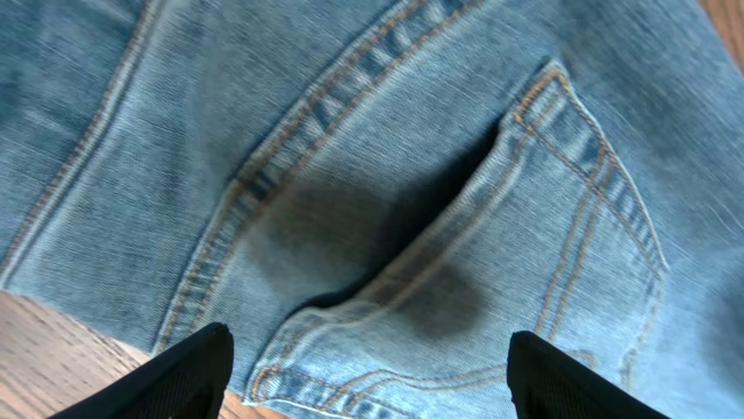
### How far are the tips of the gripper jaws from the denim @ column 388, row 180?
Looks like 4.2cm.

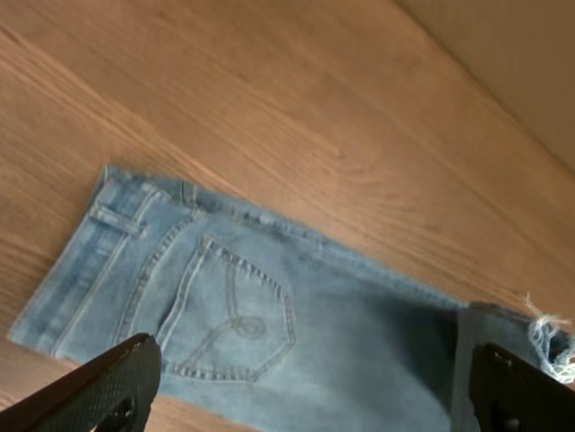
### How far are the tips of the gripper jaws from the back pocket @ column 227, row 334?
Looks like 35.0cm.

